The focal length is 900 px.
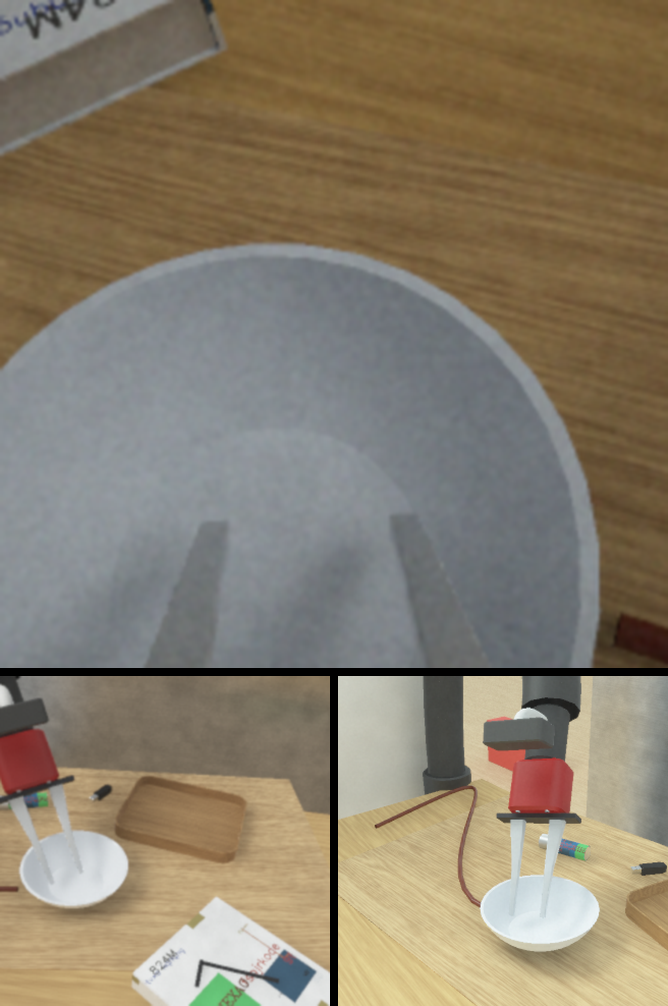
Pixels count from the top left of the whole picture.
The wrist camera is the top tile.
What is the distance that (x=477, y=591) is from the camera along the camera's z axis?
0.566 ft

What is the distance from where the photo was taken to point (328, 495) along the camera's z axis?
19.2 centimetres

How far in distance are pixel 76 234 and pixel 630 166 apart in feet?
0.471

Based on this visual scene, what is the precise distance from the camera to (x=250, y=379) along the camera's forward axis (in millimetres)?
200

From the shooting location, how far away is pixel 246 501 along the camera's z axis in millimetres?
194

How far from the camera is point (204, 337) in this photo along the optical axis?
19.6 centimetres

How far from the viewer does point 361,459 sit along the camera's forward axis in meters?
0.194

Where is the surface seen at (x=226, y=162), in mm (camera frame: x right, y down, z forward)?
(-29, -46, 242)

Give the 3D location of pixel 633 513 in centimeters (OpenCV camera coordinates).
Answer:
(6.1, 3.6, 18.5)

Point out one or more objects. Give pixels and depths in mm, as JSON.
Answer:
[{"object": "bowl", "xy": [312, 612], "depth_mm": 181}]

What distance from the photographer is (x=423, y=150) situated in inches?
9.22

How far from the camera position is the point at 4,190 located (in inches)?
9.79
